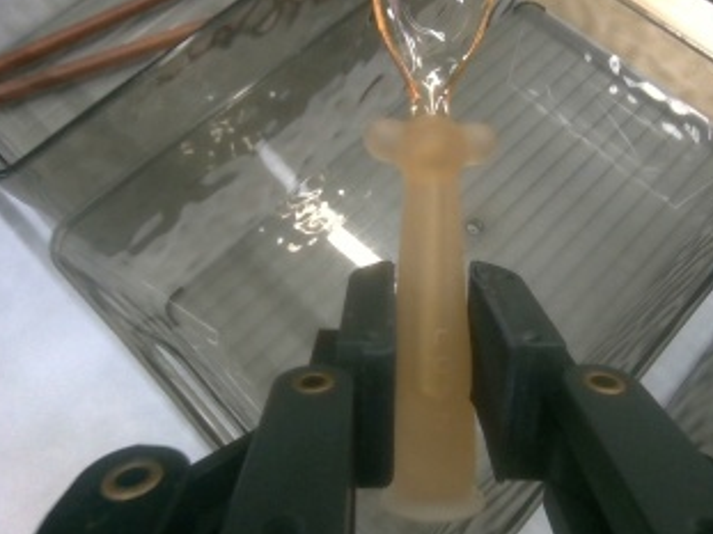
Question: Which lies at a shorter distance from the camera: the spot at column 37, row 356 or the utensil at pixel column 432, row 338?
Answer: the utensil at pixel column 432, row 338

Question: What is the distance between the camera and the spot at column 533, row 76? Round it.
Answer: 0.26 metres

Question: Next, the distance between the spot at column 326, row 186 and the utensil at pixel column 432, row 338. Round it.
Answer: 0.17 metres

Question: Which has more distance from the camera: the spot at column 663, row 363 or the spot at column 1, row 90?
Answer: the spot at column 1, row 90

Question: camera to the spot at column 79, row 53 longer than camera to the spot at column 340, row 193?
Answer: yes

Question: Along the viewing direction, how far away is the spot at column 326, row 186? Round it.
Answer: 0.24 metres

